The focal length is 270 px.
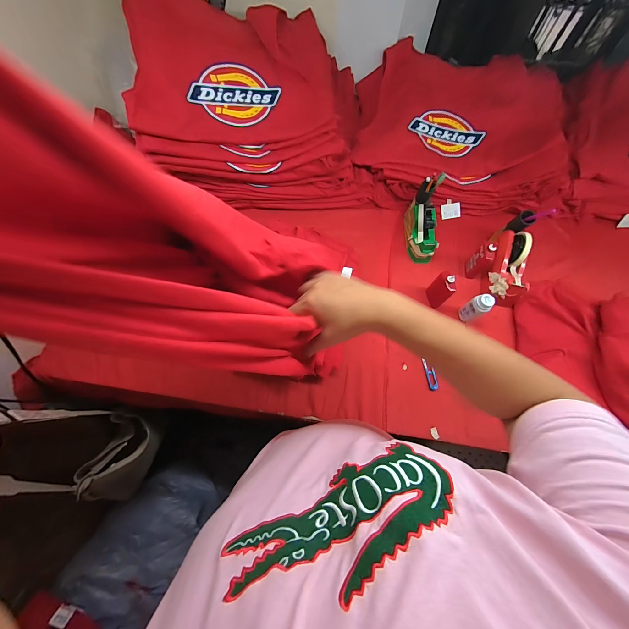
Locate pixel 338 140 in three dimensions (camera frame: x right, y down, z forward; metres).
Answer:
(0.061, -0.454, 0.698)

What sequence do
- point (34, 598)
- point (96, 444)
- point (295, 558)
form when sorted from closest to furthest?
point (295, 558), point (34, 598), point (96, 444)

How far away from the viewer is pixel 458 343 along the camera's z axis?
0.316 metres

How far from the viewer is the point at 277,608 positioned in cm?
17.6

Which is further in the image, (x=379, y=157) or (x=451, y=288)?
(x=379, y=157)

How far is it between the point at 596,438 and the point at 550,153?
744 millimetres

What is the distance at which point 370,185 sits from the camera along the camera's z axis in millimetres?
800

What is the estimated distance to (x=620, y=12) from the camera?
981mm

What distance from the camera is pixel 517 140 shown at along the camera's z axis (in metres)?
0.727

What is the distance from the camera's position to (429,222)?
72.7cm

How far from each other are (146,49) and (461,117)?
2.823ft

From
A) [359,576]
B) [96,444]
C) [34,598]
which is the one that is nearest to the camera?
[359,576]

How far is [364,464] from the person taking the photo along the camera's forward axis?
272 millimetres

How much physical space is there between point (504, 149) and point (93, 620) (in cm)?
154.8

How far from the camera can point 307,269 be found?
1.313 ft

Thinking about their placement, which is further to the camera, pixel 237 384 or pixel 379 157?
pixel 379 157

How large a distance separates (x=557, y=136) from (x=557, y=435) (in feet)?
2.587

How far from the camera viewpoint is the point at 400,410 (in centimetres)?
63.5

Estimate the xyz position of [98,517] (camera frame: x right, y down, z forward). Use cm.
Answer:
(-59.0, 55.5, 73.2)

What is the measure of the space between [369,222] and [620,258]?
0.739 metres

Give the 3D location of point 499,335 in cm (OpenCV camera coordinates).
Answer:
(46.4, 5.2, 67.3)

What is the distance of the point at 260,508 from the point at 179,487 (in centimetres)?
83.1

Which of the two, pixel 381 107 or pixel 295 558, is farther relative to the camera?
pixel 381 107
